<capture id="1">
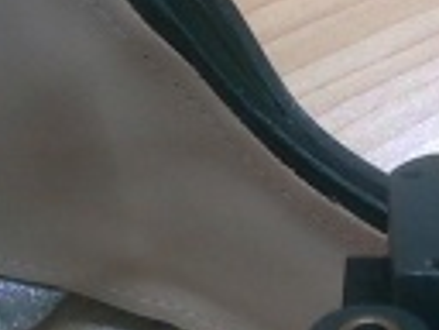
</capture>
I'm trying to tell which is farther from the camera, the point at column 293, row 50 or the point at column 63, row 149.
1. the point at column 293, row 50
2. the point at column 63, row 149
1.
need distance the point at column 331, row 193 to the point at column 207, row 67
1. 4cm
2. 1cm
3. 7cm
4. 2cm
4.
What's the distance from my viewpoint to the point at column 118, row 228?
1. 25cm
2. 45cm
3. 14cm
3.
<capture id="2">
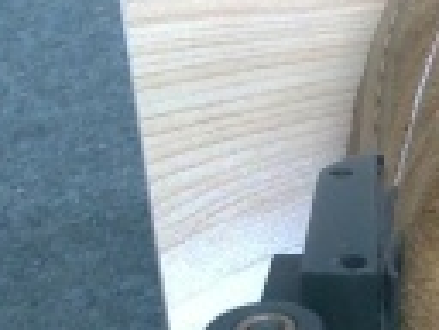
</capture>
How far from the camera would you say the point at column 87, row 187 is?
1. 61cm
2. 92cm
2.
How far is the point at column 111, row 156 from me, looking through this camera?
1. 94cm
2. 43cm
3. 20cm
1.
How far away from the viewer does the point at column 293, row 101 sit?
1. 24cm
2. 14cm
1.
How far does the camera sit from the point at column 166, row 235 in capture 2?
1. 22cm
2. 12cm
1.
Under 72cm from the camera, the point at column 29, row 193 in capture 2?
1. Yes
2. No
2.
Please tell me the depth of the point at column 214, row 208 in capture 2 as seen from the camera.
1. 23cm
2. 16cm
1.
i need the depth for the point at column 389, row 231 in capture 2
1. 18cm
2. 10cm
2.
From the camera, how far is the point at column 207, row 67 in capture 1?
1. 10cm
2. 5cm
1.
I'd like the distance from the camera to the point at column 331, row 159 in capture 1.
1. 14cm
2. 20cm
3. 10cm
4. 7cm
3.
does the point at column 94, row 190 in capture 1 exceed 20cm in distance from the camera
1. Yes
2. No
2.
